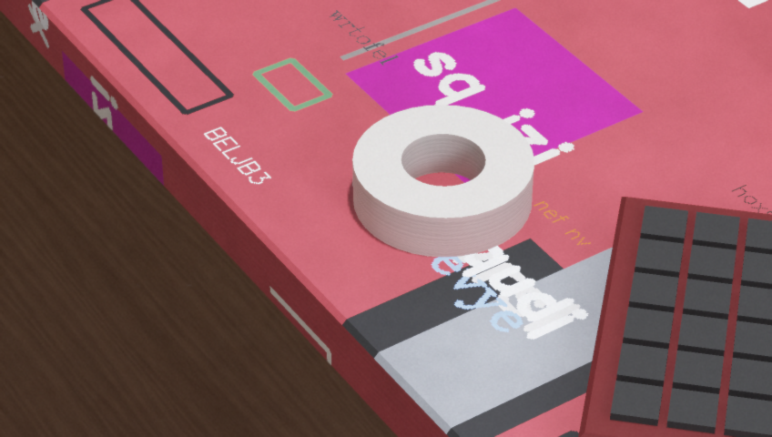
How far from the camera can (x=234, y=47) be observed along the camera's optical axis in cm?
97.2

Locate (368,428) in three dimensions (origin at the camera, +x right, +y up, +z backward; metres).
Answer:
(-0.016, -0.185, -2.074)

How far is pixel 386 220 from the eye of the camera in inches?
34.21

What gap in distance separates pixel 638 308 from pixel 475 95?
15.4 centimetres

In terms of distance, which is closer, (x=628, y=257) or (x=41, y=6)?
(x=628, y=257)

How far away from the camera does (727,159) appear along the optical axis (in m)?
0.916

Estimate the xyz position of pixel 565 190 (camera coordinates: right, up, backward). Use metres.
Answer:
(0.069, 0.011, -0.901)

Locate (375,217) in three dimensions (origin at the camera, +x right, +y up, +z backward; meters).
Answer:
(-0.004, 0.001, -0.873)

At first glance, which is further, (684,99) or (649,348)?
(684,99)

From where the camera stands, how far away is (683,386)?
31.32 inches

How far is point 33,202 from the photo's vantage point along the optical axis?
2.313 metres

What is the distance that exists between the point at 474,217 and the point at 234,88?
0.459 ft

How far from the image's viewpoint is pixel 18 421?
2079mm

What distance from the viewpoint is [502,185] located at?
34.36 inches

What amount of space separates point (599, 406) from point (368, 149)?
15.5 cm

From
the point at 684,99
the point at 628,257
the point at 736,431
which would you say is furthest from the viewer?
the point at 684,99

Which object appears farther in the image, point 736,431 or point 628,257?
point 628,257

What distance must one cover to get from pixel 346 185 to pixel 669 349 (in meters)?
0.156

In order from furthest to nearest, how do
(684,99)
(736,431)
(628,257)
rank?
(684,99) > (628,257) > (736,431)

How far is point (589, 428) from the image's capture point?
0.782 m

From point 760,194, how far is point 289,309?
0.186m

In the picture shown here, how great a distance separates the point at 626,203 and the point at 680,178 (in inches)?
1.67

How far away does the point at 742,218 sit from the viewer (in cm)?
86.7
